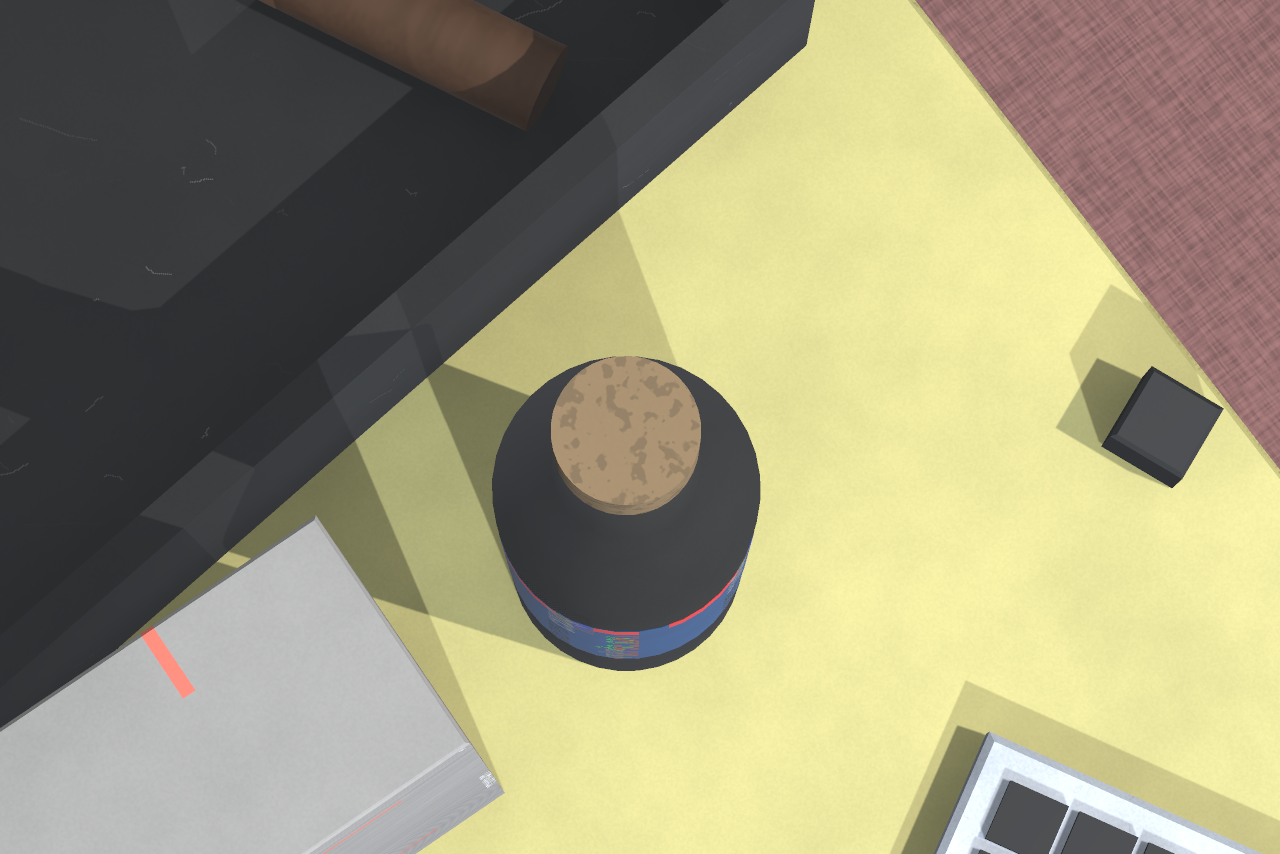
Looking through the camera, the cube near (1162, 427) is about 97.5 centimetres away.
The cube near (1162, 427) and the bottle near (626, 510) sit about 24.7 centimetres from each other.
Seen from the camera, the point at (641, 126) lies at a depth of 93.0 centimetres.
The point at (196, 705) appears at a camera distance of 77.0 centimetres.
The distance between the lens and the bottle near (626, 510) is 76.9 centimetres.
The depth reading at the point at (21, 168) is 100.2 centimetres.
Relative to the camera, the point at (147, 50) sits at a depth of 100.7 centimetres.
